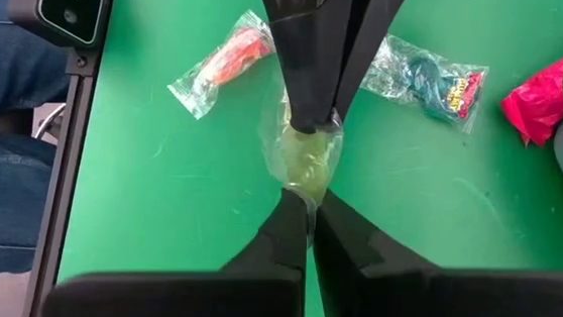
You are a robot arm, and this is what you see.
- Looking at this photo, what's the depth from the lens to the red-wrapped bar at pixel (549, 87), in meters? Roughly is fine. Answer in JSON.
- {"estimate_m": 0.17}
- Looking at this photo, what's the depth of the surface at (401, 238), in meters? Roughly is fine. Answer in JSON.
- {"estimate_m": 0.19}
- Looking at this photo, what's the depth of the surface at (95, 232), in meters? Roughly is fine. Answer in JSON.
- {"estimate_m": 0.23}
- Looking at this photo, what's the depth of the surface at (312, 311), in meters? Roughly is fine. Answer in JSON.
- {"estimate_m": 0.20}
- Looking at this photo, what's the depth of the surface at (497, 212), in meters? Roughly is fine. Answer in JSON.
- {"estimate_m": 0.19}
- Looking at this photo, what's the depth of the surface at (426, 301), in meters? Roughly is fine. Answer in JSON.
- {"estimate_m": 0.04}
